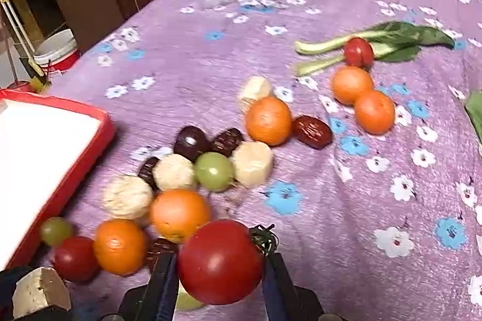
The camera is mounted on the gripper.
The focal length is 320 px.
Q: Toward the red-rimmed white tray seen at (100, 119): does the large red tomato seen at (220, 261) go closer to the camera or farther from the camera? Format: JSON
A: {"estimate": "farther"}
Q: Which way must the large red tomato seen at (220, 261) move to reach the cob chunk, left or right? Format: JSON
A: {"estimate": "left"}
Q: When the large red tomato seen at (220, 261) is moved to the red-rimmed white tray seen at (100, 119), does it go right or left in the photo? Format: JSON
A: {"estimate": "left"}
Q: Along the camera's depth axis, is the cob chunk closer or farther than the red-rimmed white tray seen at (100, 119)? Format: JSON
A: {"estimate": "closer"}
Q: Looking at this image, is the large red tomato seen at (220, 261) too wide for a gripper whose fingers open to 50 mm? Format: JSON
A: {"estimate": false}
